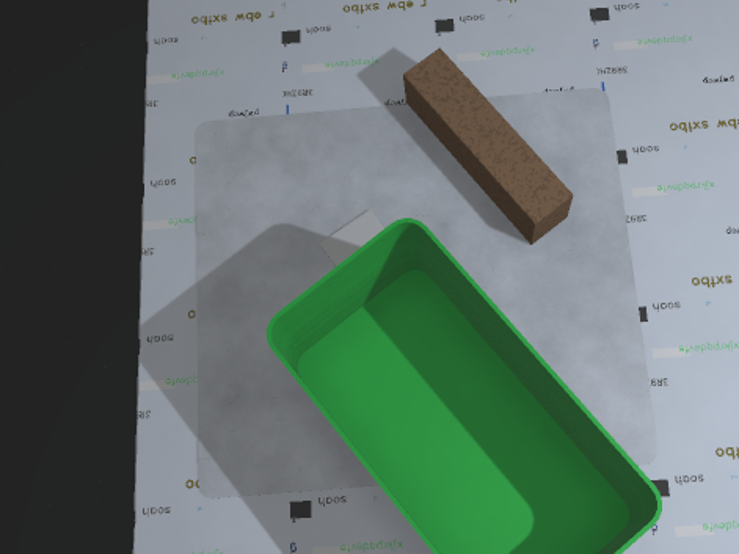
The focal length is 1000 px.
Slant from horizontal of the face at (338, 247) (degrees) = 0
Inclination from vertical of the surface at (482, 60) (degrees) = 90
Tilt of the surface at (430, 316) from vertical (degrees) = 90
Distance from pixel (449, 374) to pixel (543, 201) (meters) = 0.194
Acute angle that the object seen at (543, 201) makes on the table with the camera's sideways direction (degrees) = 53
